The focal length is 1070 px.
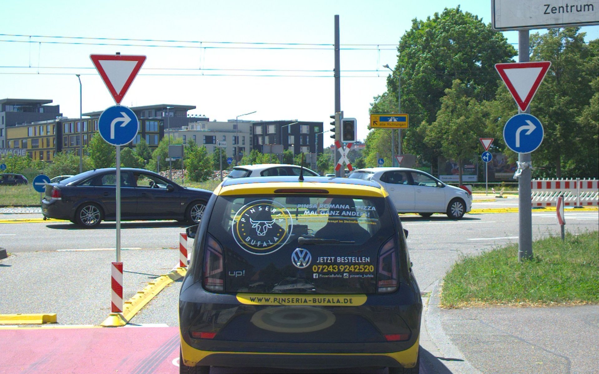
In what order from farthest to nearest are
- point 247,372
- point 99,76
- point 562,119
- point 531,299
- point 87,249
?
point 562,119
point 87,249
point 99,76
point 531,299
point 247,372

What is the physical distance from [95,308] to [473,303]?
4278 millimetres

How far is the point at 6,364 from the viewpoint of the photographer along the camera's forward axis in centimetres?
829

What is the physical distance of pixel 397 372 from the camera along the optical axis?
21.3 ft

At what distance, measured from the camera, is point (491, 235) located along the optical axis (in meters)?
24.1

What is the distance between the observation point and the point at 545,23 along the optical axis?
52.2 feet

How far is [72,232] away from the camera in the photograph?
78.7 ft

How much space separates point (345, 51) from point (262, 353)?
46232 mm

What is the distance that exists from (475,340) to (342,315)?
12.2 feet

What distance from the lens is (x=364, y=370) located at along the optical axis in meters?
6.43

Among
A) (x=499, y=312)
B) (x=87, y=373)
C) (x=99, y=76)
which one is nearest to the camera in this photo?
(x=87, y=373)

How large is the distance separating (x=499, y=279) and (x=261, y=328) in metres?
7.76

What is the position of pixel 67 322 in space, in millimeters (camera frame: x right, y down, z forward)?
(-2309, 1385, 10715)

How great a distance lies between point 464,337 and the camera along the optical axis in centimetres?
1008

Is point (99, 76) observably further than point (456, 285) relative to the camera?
Yes

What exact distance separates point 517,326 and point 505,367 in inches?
89.7

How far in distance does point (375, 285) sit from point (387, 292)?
0.28 feet

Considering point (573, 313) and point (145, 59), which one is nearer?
point (573, 313)

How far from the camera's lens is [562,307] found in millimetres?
12192

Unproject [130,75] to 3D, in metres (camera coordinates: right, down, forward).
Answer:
(-2.53, -1.61, 16.15)

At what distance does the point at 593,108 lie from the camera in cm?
7074

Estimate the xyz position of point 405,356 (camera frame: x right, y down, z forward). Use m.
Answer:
(0.66, 1.05, 6.52)

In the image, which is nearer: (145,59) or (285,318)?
(285,318)
